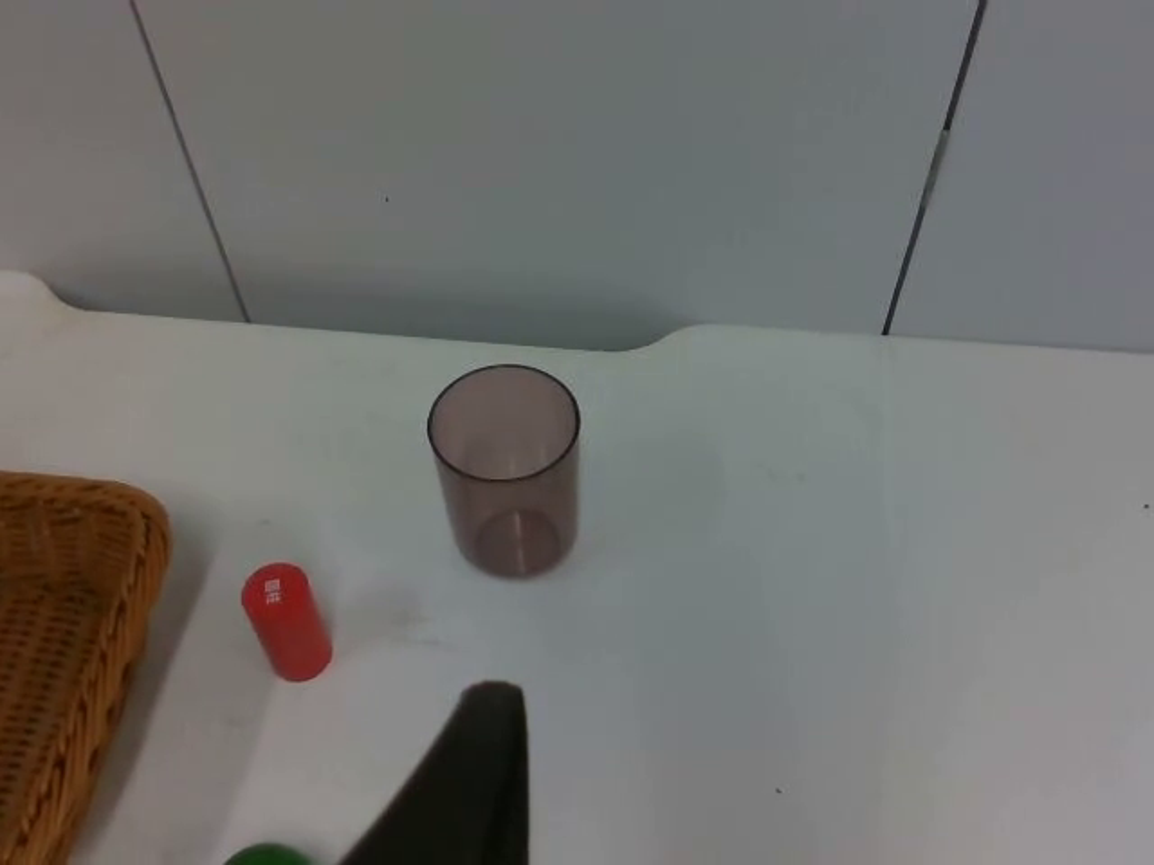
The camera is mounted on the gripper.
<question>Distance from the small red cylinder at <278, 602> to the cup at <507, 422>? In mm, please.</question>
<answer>138 mm.</answer>
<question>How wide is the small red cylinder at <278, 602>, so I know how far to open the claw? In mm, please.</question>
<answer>28 mm.</answer>
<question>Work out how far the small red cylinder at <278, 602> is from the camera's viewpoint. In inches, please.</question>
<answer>19.0 in.</answer>
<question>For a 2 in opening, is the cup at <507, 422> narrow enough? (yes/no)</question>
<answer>No.</answer>
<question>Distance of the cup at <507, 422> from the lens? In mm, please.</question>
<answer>540 mm.</answer>
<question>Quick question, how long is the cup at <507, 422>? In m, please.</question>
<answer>0.108 m.</answer>
